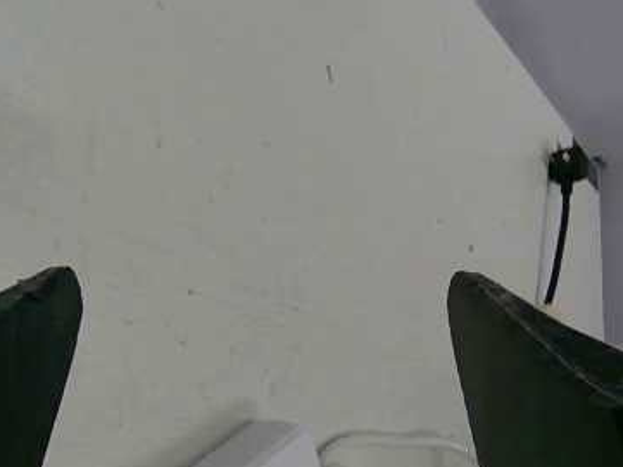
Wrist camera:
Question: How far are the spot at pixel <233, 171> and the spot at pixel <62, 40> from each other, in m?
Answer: That's roughly 0.098 meters.

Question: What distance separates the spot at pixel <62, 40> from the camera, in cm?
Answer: Depth: 24.3 centimeters.

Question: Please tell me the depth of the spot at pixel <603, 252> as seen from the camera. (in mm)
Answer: Depth: 897 millimeters.

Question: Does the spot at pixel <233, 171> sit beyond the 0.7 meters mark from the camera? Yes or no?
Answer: No

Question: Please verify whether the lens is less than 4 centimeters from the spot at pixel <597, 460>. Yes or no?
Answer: No

